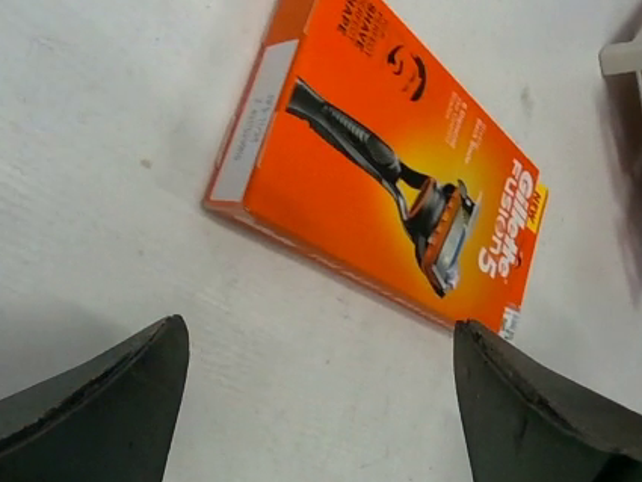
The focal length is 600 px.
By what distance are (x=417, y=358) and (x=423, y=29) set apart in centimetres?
16.1

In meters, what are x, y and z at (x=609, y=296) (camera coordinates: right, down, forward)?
(0.237, 0.046, 0.475)

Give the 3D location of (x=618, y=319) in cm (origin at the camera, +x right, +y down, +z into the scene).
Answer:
(25.4, 6.7, 49.3)

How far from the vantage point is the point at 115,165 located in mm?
185

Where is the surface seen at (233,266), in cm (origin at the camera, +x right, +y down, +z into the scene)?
(-3.2, 0.9, 21.7)

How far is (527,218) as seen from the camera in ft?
1.062

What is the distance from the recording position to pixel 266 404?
0.757 feet

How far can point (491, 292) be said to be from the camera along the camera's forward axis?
296 mm

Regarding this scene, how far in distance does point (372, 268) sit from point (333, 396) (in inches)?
2.51

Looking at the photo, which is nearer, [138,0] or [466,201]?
[138,0]

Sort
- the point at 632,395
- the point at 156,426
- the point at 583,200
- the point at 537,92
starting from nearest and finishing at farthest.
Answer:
the point at 156,426
the point at 537,92
the point at 583,200
the point at 632,395

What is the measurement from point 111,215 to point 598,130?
1.243 feet

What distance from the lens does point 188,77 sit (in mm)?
200

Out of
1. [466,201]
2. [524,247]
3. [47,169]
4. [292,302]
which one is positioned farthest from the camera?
[524,247]

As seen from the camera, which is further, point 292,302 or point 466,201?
point 466,201

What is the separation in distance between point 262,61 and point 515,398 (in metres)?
0.161

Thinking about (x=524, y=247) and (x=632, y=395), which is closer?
(x=524, y=247)

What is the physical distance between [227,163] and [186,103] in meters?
0.024

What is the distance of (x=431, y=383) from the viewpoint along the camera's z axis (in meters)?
0.307

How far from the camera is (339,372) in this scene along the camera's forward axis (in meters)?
0.258

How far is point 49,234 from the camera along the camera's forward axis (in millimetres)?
172

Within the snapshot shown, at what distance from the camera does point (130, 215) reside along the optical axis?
0.619 ft

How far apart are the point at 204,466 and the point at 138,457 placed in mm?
108
